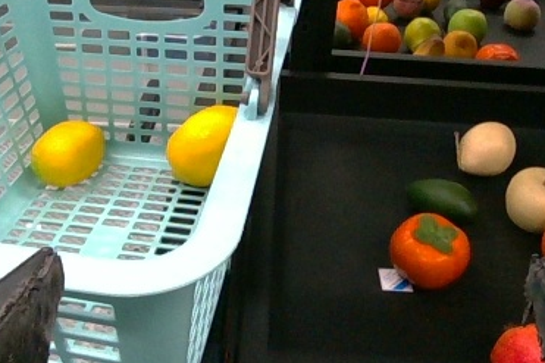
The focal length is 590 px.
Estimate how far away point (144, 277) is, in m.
0.196
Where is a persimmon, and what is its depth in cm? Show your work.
Location: (426, 249)
Edges: (402, 223), (457, 278)
Span in the image = sqrt((457 - 402)^2 + (278 - 223)^2) = 78 px
Physical span: about 8.4 cm
Distance = focal length * physical span / span in the image = 590 * 8.4 / 78 = 63.5 cm
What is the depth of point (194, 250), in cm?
20.8
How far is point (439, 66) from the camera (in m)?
1.069
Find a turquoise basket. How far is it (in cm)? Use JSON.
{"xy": [149, 238], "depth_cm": 49.2}
